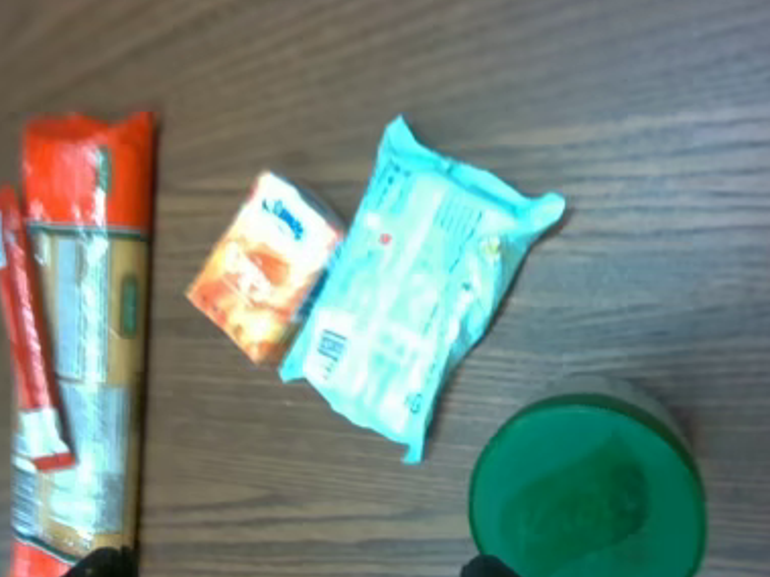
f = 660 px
From the camera's view, is the claim 'the small orange packet @ (265, 267) is not right of the teal packet @ (445, 232)' mistaken? -> No.
In the camera image, is it false that the teal packet @ (445, 232) isn't on the small orange packet @ (265, 267)'s left? -> No.
